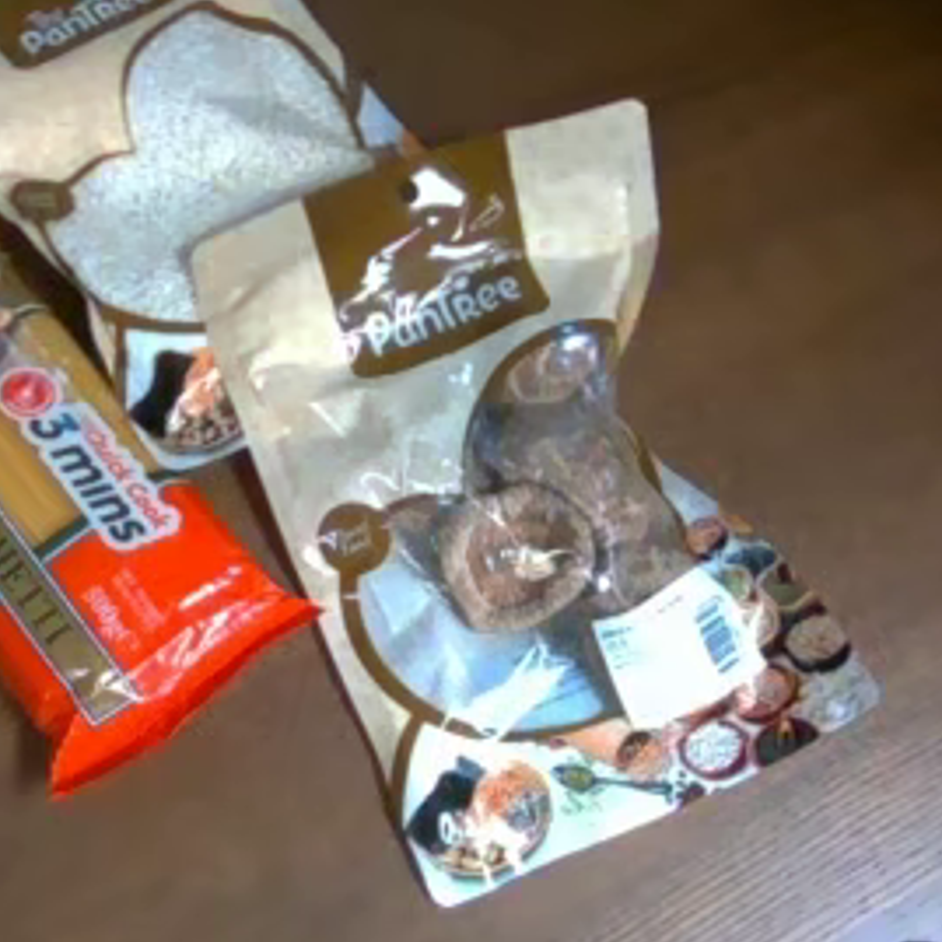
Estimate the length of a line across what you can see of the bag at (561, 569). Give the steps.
Actual span ≈ 22.6 cm
Edge pixels: (399, 163), (659, 814)
Apparent span = sqrt((659 - 399)^2 + (814 - 163)^2) = 701 px
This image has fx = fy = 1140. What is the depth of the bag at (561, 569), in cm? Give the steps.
Depth = focal length * actual span / apparent span = 1140 * 22.6 / 701 = 36.8 cm
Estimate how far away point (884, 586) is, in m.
0.40
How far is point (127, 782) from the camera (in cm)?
36.4
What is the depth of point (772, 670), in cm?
36.4
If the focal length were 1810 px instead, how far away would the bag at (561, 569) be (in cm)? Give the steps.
Depth = focal length * actual span / apparent span = 1810 * 22.6 / 701 = 58.4 cm
